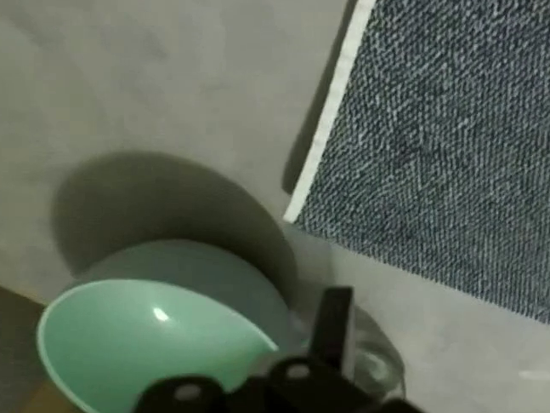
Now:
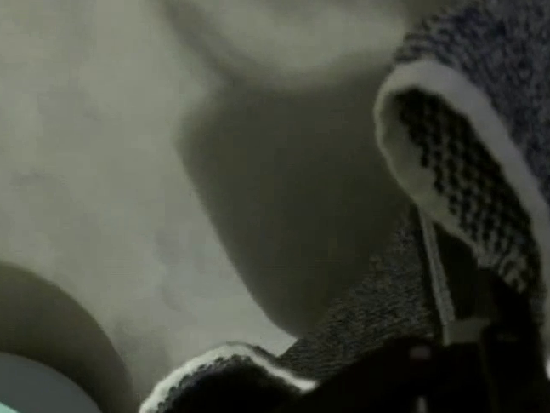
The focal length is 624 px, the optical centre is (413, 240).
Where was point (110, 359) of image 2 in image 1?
[278, 243]
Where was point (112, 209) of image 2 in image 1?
[284, 118]
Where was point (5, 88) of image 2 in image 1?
[183, 4]
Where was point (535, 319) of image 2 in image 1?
on the gripper
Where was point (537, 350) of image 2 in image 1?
on the gripper
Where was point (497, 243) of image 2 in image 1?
moved
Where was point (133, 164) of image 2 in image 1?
[306, 78]
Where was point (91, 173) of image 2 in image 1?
[265, 85]
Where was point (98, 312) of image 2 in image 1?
[268, 204]
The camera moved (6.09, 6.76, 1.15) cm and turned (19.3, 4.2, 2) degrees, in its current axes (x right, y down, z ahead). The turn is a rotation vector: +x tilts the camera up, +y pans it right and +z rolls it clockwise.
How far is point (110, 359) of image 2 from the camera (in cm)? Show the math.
In image 1: (278, 243)
Lens distortion: small
Corrected for the turn = (278, 243) rotated by (-19.3, -4.2, -2) degrees = (223, 470)
Parallax in x = 223 - 110 = 113 px
Pixels from centre = 223 - 413 = -190 px
Depth = (focal length * move right - pixels from centre * move ahead) / parallax = (624 * 6.09 - (-190) * 1.15) / 113 = (3800.16 - (-218.5)) / 113 = 4018.66 / 113 = 35.6 cm
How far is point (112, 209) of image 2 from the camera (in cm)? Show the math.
In image 1: (284, 118)
Lens distortion: small
Corrected for the turn = (284, 118) rotated by (-19.3, -4.2, -2) degrees = (236, 336)
Parallax in y = 336 - 209 = 127 px
Pixels from centre = 336 - 240 = 96 px
Depth = (focal length * move down - pixels from centre * move ahead) / parallax = (624 * 6.76 - 96 * 1.15) / 127 = (4218.24 - 110.4) / 127 = 4107.84 / 127 = 32.3 cm
